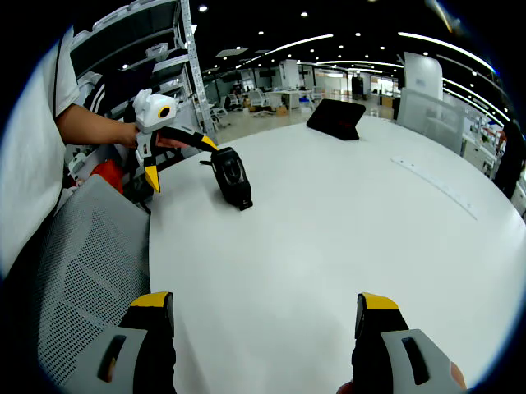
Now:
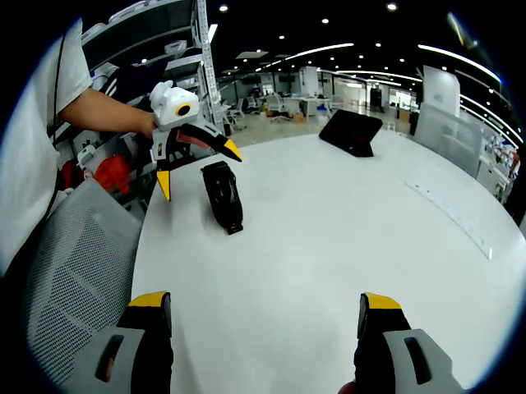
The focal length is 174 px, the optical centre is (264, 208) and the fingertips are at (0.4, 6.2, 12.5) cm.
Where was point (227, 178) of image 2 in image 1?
[235, 160]
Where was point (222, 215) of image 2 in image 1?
[232, 195]
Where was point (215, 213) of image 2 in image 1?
[225, 195]
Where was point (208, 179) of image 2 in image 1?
[216, 163]
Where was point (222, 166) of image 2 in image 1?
[228, 151]
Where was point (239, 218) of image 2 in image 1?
[248, 196]
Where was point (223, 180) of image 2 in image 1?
[233, 162]
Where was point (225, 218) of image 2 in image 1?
[235, 197]
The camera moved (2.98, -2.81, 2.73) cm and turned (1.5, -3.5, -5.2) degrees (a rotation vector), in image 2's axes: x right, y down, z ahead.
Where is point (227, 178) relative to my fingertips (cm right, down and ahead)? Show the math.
Same point in image 1: (235, 160)
Lens distortion: small
Without the rotation = (235, 160) rotated by (-1.5, 3.5, 5.2) degrees = (250, 163)
Disparity in x = 250 - 227 = 23 px
Pixels from centre = 250 - 264 = -14 px
Depth = (focal length × move right - pixels from centre × move ahead) / disparity = (174 × 2.98 - (-14) × 2.73) / 23 = (518.52 - (-38.22)) / 23 = 556.74 / 23 = 24.2 cm
Right of the camera ≈ -5.4 cm
Down from the camera ≈ -4.3 cm
Offset = (right, down, depth) - fingertips = (-5.4, -4.3, 24.2) - (0.4, 6.2, 12.5) = (-5.8, -10.5, 11.7) cm
Between the fingers? no
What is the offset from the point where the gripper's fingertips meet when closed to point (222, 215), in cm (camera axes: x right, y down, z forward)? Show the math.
Same point in image 1: (232, 195)
Lens distortion: small
Without the rotation = (232, 195) rotated by (-1.5, 3.5, 5.2) degrees = (244, 197)
Disparity in x = 244 - 222 = 22 px
Pixels from centre = 244 - 264 = -20 px
Depth = (focal length × move right - pixels from centre × move ahead) / disparity = (174 × 2.98 - (-20) × 2.73) / 22 = (518.52 - (-54.6)) / 22 = 573.12 / 22 = 26.1 cm
Right of the camera ≈ -6.5 cm
Down from the camera ≈ 1.0 cm
Offset = (right, down, depth) - fingertips = (-6.5, 1.0, 26.1) - (0.4, 6.2, 12.5) = (-6.9, -5.2, 13.6) cm
Between the fingers? no
